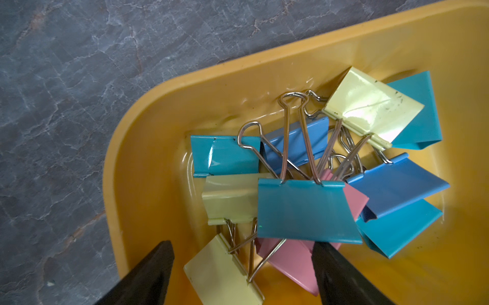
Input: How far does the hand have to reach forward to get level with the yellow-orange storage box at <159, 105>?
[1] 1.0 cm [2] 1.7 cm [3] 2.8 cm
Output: 3
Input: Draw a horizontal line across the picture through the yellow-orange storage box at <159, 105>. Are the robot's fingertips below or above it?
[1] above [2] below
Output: 2
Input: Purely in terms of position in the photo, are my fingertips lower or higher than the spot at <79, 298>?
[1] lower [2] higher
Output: 2
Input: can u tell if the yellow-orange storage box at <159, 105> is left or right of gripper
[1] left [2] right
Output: 1
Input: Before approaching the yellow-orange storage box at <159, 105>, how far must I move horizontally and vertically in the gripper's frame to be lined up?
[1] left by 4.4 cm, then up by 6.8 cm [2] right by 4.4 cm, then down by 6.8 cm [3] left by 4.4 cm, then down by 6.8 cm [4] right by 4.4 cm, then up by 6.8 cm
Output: 1
